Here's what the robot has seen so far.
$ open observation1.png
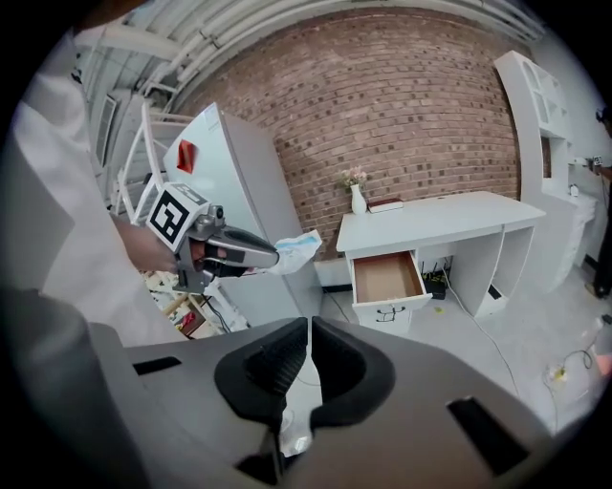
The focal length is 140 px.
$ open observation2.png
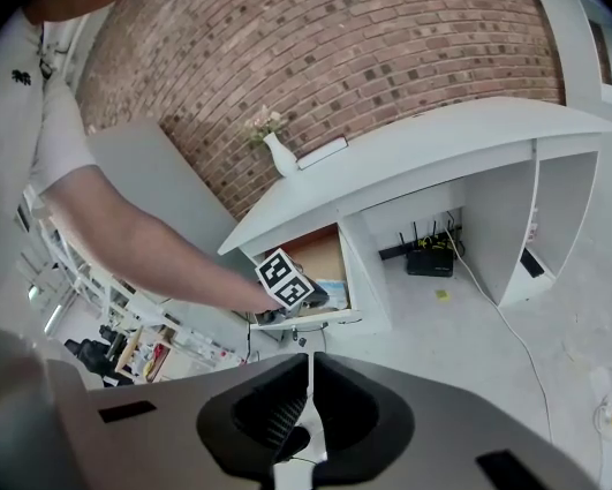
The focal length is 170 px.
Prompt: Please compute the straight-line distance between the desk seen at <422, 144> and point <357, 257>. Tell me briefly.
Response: Best guess: 32.9 centimetres.

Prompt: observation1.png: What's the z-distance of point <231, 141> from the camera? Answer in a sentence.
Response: The depth is 54.8 centimetres.

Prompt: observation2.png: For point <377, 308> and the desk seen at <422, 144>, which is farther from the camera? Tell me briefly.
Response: point <377, 308>

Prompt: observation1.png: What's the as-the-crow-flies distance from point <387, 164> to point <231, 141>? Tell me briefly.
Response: Estimated: 101.9 centimetres.

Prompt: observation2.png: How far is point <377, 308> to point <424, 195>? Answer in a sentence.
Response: The distance is about 58.3 centimetres.

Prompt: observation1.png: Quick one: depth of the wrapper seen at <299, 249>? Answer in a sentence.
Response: It's roughly 24.7 centimetres from the lens.

